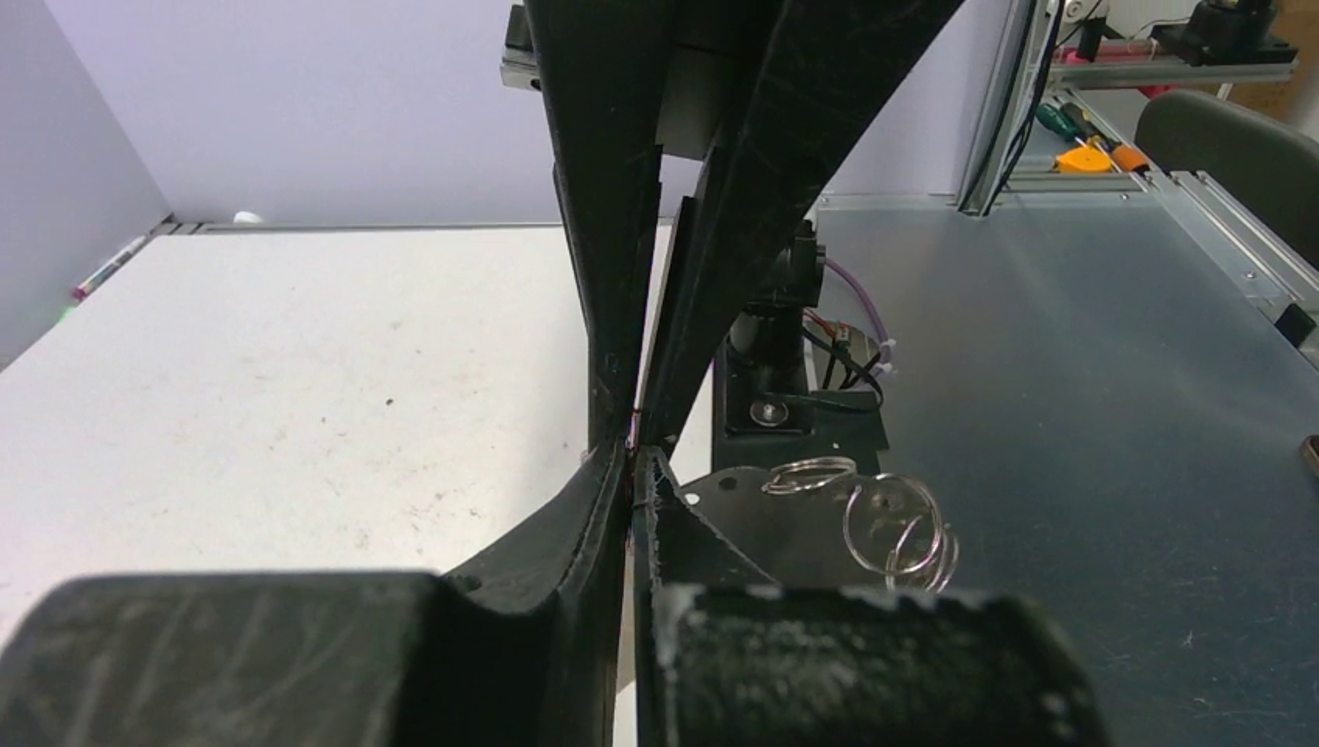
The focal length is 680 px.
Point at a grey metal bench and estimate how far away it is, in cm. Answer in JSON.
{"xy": [1089, 469], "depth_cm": 50.4}
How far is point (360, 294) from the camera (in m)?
0.725
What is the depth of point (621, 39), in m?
0.094
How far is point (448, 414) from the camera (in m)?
0.584
